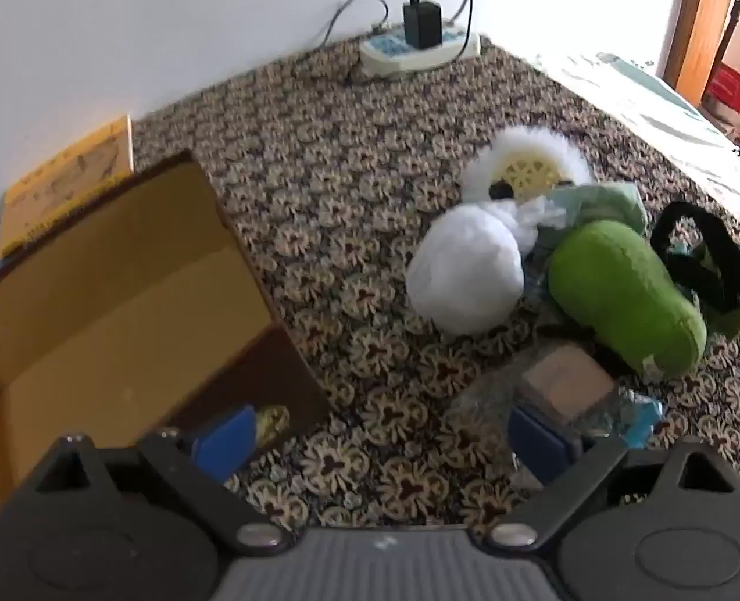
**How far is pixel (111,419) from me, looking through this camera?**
Somewhere near 29.1 centimetres.

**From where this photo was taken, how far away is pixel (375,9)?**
64.4 centimetres, roughly.

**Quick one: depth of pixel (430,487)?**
Roughly 24.6 centimetres from the viewpoint.

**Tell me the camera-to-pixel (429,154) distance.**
About 43.3 centimetres.

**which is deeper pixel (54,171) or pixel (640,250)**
Probably pixel (54,171).

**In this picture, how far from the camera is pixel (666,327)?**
It's roughly 21.4 centimetres from the lens.

